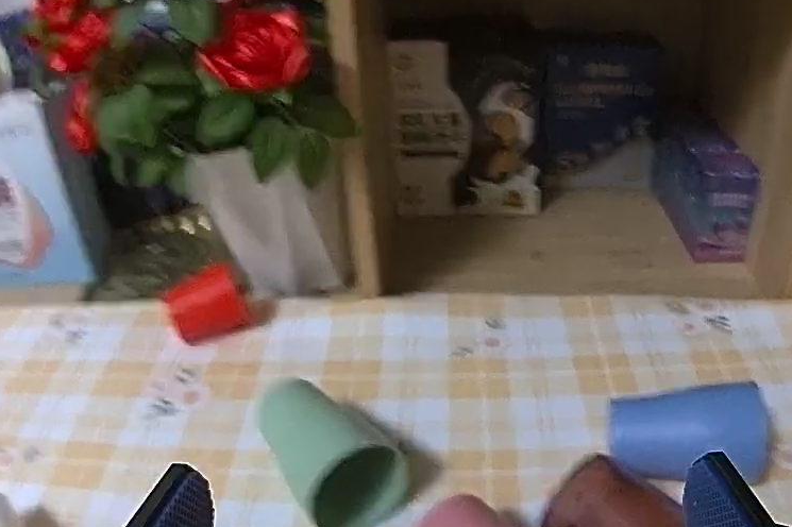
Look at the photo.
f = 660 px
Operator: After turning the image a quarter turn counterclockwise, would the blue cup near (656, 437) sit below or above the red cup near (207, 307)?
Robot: above
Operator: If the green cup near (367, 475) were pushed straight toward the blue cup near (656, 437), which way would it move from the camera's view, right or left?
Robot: right
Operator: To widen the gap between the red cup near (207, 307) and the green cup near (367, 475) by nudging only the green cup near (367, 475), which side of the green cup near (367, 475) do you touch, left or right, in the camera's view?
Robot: left
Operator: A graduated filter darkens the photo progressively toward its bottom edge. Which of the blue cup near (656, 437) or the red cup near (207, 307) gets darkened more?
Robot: the blue cup
